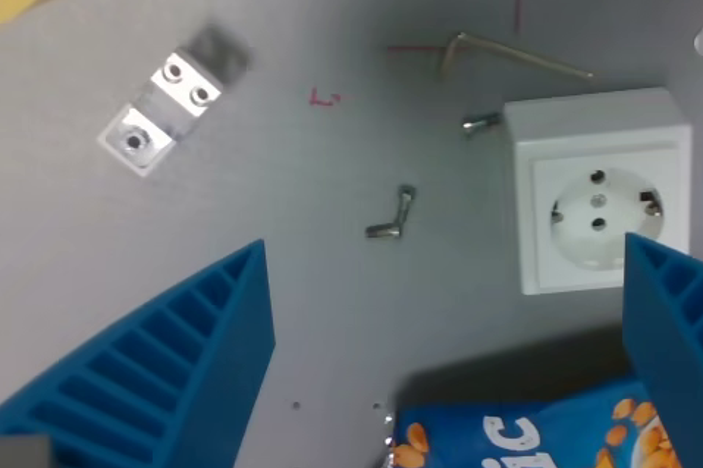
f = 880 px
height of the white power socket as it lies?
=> 5 cm.
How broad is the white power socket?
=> 6 cm.
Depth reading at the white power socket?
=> 31 cm.
